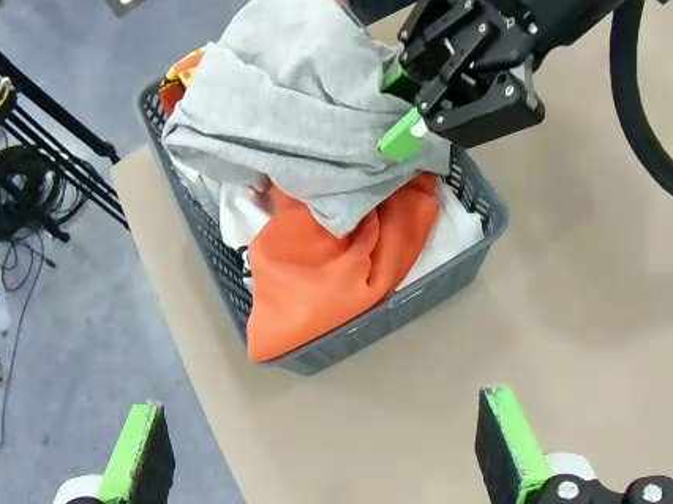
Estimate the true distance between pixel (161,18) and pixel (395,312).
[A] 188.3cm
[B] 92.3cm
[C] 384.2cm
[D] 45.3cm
[A]
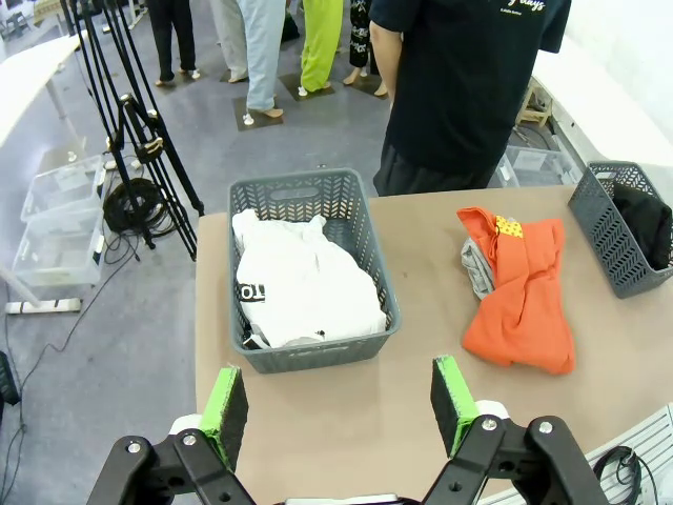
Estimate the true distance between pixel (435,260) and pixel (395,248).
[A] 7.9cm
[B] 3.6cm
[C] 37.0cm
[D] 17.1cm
[A]
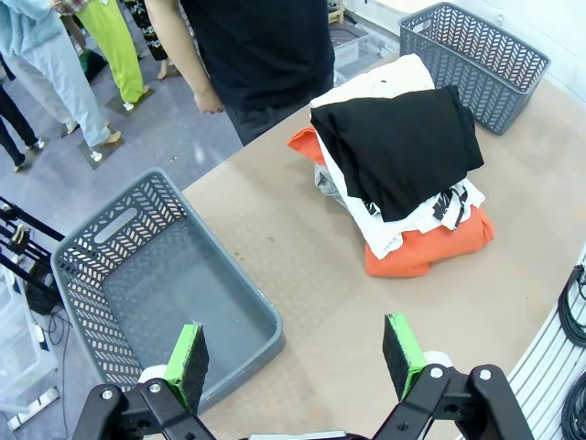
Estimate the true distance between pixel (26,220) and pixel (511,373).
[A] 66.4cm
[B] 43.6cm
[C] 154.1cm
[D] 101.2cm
[C]
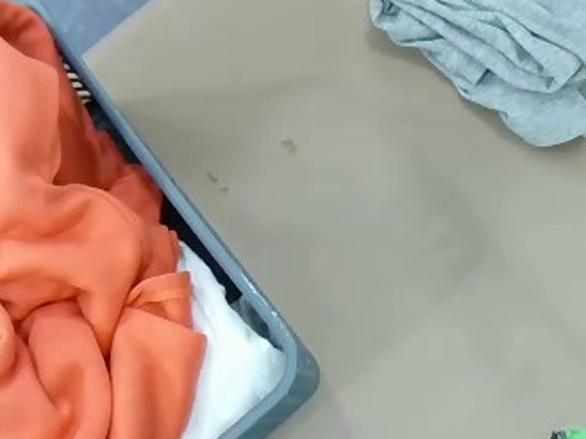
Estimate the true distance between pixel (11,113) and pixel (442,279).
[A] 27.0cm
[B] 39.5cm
[A]
